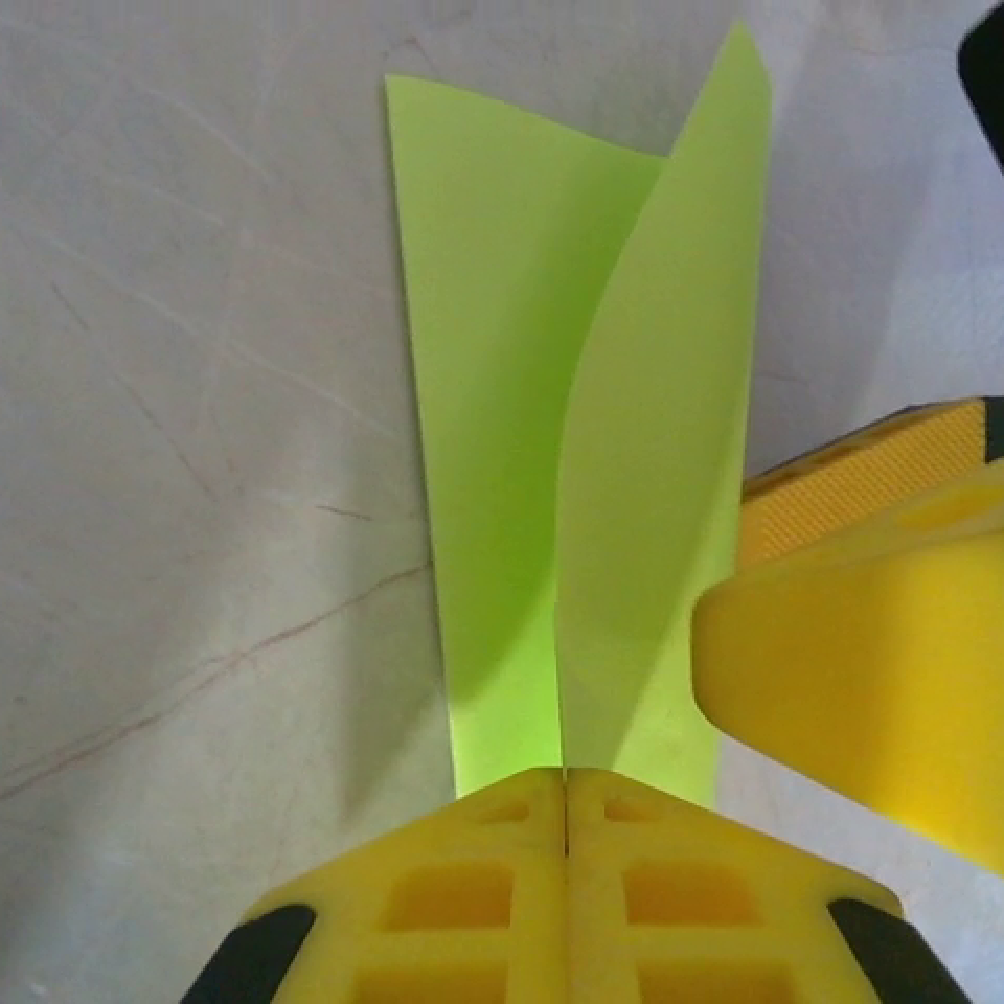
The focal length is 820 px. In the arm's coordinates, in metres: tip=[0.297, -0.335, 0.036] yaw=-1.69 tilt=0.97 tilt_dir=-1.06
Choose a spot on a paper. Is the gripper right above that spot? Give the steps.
Paper: pixel (582, 270)
Spot straight below the gripper: (470, 790)
Offset right in the image ~ 0.018 m
Offset up in the image ~ 0.071 m
Image right, in the arm's axes = (cos(yaw), sin(yaw)) = (cos(-1.69), sin(-1.69)) = (-0.119, -0.993)
Image up, in the arm's axes = (-sin(yaw), cos(yaw)) = (0.993, -0.119)
Move = offset right * image right + offset up * image up = 0.018 * (-0.119, -0.993) + 0.071 * (0.993, -0.119) = (0.068, -0.026) m
New position = tip + move = (0.297, -0.335) + (0.068, -0.026) = (0.365, -0.361) m
Distance to move = sqrt(0.068**2 + (-0.026)**2) = 0.073 m
Lined up (within 0.02 m)? 0.073 >= 0.02, so no
